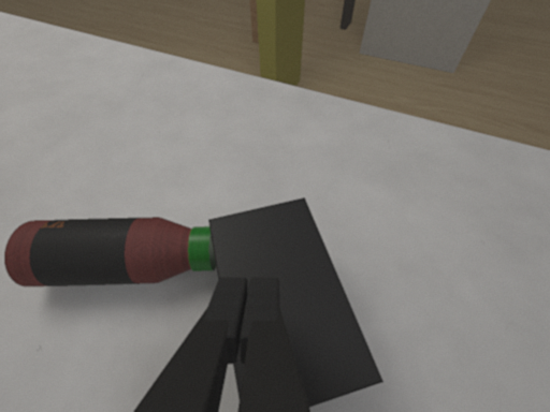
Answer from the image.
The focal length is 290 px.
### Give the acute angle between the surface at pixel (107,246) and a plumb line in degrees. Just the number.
69

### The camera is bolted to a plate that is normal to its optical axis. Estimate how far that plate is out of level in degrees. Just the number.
36

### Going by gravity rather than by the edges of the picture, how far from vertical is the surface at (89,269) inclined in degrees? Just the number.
32

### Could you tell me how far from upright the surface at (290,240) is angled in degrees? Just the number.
90

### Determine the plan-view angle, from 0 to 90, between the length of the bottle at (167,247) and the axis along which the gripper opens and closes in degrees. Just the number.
2

